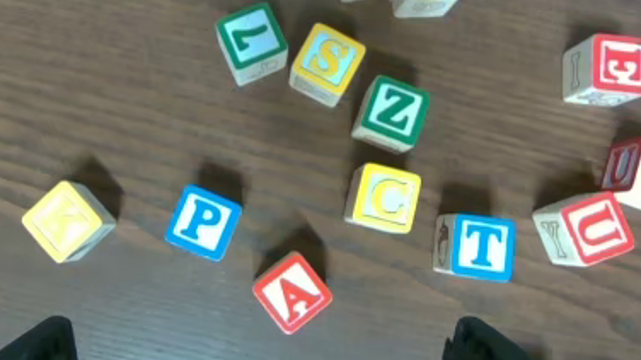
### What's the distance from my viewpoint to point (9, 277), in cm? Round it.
29 cm

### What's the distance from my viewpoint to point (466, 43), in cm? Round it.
33 cm

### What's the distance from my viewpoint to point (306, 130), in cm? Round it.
31 cm

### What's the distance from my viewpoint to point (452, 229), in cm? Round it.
29 cm

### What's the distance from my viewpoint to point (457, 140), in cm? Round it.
32 cm

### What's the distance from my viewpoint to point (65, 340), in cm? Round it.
9 cm

